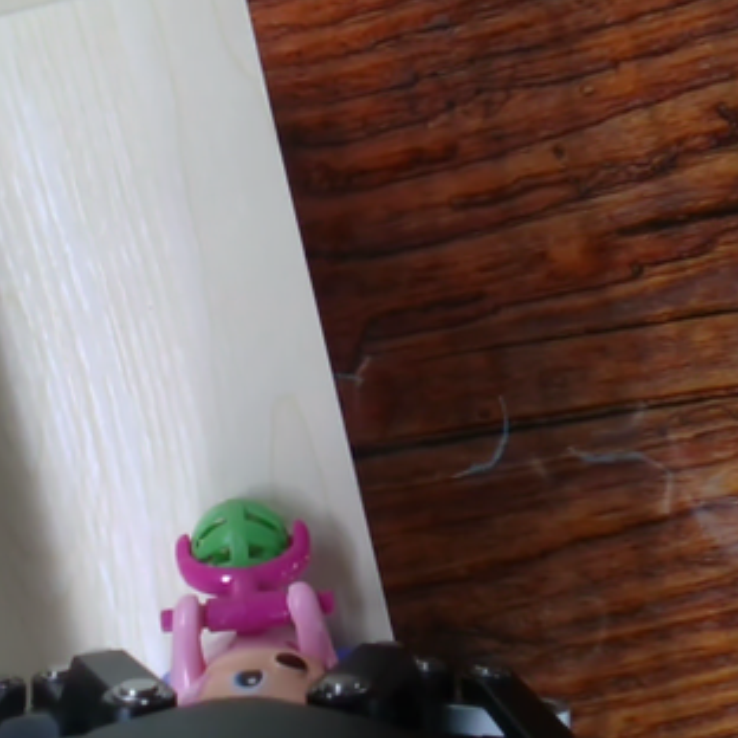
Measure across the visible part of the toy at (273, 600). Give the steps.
Actual size: about 3.9 cm
Endpoints: (178, 602), (331, 599)
Apparent size = sqrt((331 - 178)^2 + (602 - 599)^2) = 153 px
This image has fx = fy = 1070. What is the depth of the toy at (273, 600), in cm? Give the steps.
Depth = focal length * actual size / apparent size = 1070 * 3.9 / 153 = 27.3 cm
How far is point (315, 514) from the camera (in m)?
0.305
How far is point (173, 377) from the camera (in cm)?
30.0
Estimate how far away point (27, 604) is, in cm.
30.8
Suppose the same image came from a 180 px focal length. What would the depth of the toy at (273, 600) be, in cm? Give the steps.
Depth = focal length * actual size / apparent size = 180 * 3.9 / 153 = 4.6 cm
